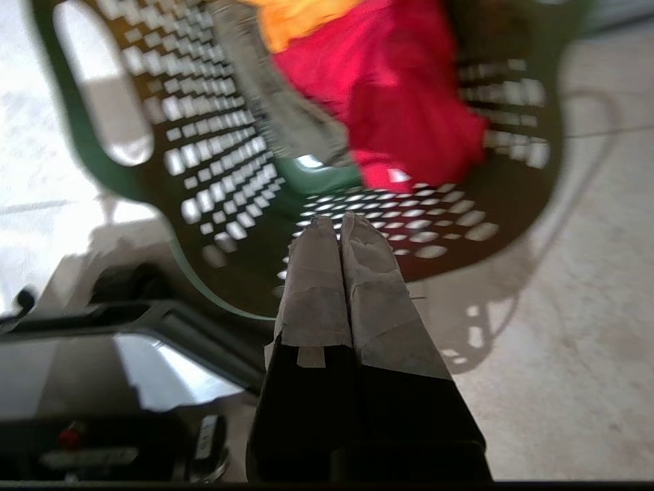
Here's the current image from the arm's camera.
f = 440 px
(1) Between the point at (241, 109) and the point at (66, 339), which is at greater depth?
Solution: The point at (241, 109).
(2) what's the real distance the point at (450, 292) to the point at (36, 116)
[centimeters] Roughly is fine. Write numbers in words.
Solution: Sixty-four centimetres.
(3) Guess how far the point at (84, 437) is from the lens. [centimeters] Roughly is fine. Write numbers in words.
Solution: Forty-four centimetres.
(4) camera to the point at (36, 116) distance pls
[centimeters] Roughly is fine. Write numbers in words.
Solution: Sixty-one centimetres.
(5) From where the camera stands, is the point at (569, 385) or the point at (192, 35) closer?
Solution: The point at (192, 35).
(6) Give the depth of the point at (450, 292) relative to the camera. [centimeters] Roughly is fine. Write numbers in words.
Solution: Sixty centimetres.
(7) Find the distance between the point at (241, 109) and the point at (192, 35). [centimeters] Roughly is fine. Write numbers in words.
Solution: Nine centimetres.
